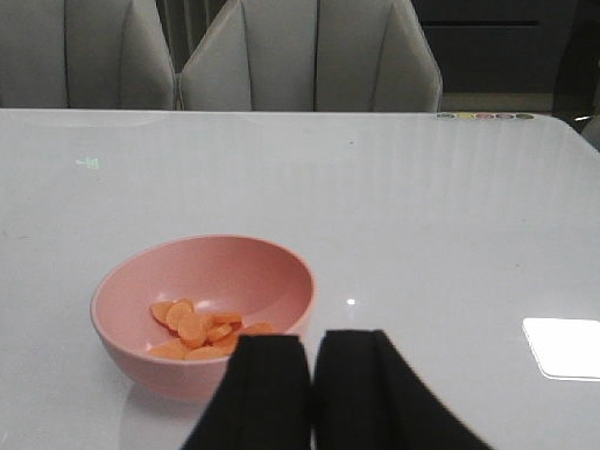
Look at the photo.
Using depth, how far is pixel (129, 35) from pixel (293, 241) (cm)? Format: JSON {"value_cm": 70.5}
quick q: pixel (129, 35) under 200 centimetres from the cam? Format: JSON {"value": true}
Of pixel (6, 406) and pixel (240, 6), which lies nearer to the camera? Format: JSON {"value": "pixel (6, 406)"}
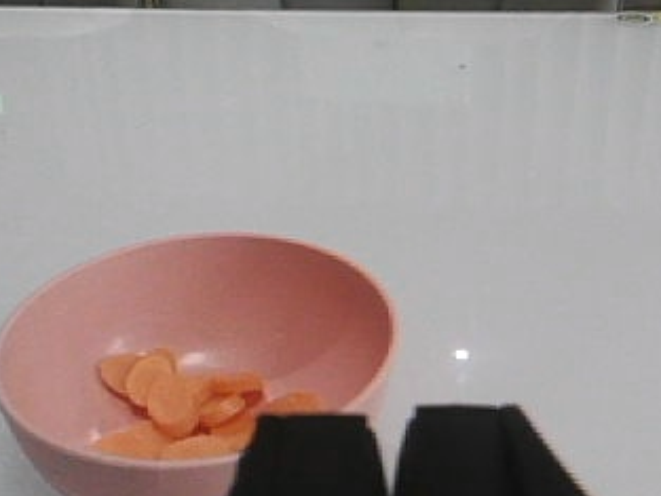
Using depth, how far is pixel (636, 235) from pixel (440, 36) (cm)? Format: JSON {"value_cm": 31.5}
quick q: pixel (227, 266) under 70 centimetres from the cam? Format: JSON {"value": true}
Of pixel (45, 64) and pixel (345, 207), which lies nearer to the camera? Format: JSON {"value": "pixel (345, 207)"}
